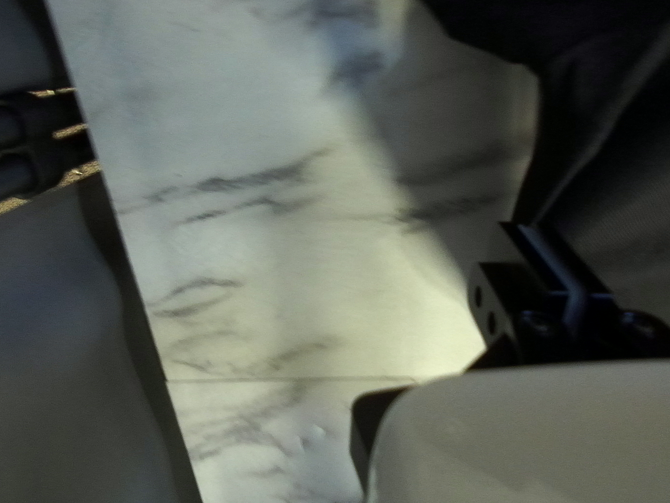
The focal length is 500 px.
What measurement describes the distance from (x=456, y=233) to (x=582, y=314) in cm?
14.1

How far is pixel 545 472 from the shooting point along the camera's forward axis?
68 millimetres

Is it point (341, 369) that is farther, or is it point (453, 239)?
point (341, 369)

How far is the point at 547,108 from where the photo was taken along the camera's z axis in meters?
0.231

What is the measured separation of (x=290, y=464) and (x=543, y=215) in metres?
0.226

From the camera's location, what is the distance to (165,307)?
30.0 centimetres

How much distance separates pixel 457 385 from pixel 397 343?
0.214m

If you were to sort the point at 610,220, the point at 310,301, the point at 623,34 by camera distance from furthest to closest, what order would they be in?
the point at 310,301
the point at 610,220
the point at 623,34

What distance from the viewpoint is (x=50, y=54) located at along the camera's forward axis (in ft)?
0.850

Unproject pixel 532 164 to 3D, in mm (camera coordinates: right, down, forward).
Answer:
(88, -39, 234)

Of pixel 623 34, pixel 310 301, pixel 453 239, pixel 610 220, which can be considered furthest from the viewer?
pixel 310 301

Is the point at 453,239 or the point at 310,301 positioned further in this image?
the point at 310,301

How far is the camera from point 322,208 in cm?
26.6

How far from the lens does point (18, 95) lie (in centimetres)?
24.6

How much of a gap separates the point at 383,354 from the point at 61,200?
0.666 ft

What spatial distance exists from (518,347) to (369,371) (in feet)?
0.650

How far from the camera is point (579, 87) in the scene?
0.728ft

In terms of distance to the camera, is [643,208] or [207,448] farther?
[207,448]

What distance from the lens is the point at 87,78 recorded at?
25.3 centimetres

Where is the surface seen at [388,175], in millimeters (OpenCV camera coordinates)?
(26, -38, 256)

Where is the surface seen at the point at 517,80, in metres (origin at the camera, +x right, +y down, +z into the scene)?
(0.081, -0.076, 0.234)

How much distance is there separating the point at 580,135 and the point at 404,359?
0.485ft

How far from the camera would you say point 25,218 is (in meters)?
0.260
